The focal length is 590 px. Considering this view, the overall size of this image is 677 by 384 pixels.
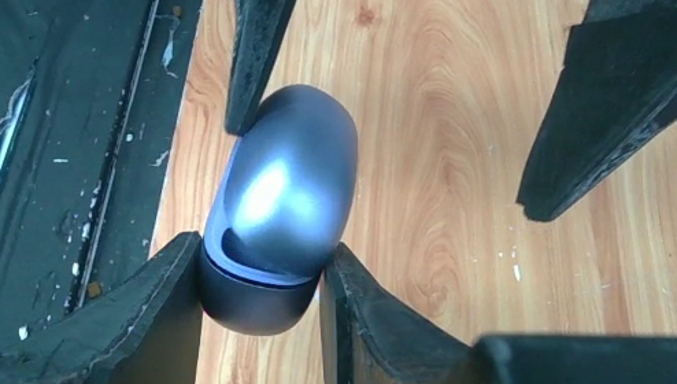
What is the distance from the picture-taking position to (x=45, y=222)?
33.2 cm

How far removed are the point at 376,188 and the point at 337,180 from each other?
0.232 metres

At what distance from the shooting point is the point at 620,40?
0.155 metres

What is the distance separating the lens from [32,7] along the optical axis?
1.274ft

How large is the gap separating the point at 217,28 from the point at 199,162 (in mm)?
104

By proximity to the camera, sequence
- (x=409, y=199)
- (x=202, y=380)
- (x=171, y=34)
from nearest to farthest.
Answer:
(x=202, y=380)
(x=409, y=199)
(x=171, y=34)

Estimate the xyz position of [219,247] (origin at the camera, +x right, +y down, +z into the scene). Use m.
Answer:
(-0.024, 0.011, 0.119)

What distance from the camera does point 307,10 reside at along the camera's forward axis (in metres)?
0.412

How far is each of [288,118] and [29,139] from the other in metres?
0.282

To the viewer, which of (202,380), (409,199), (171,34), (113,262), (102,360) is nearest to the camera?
(102,360)

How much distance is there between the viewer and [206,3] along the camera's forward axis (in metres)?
0.407

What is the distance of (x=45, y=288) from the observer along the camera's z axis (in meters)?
0.318

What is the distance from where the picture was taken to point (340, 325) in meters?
0.097

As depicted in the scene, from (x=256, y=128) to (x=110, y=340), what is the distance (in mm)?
68

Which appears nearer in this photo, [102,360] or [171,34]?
[102,360]

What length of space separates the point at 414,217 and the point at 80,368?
29.8 centimetres

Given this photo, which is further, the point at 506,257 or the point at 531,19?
the point at 531,19

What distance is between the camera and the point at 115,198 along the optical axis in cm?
35.0

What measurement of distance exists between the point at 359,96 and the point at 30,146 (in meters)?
0.211

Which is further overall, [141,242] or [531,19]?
[531,19]

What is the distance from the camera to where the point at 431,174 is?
368 millimetres

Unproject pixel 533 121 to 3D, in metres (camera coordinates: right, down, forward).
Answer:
(0.124, -0.046, 0.390)

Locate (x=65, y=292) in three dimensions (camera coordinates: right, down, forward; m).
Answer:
(-0.154, 0.057, 0.319)
